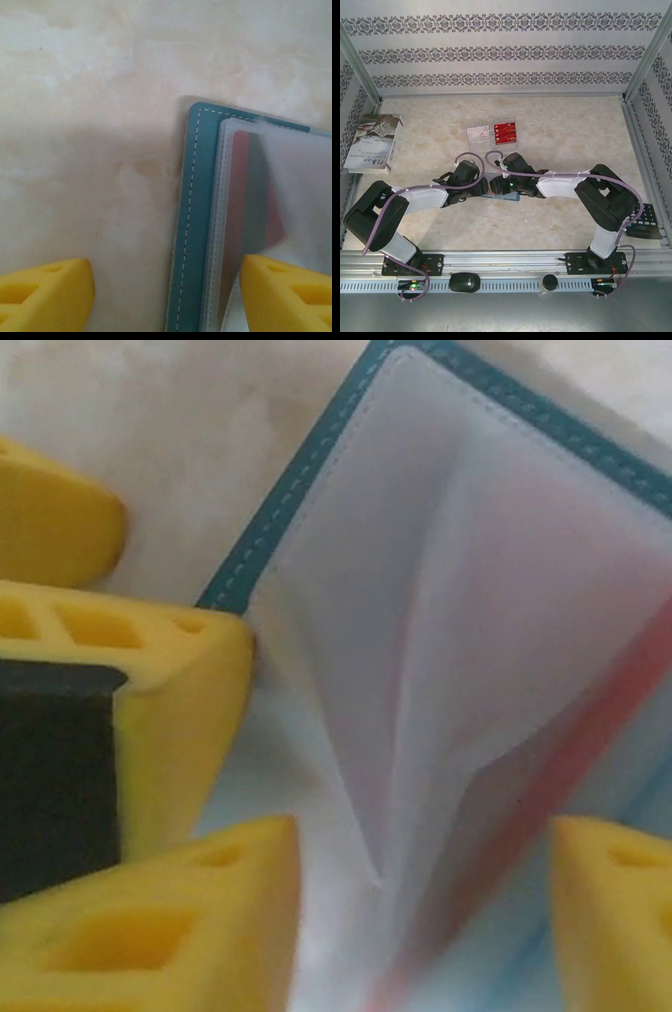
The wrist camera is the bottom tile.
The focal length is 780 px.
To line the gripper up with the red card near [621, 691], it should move 1.0 in to the right and 0.5 in up.
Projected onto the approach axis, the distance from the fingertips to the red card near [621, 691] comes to 0.6 in.
